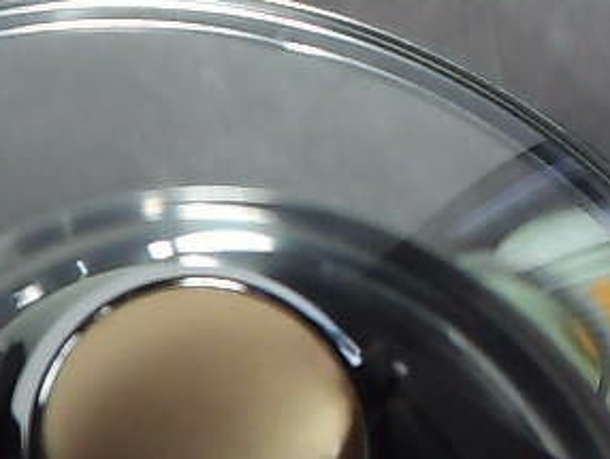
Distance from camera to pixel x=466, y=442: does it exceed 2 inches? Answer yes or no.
yes

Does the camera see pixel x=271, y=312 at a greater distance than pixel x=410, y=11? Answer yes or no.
no

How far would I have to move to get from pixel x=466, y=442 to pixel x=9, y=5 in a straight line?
4.7 inches

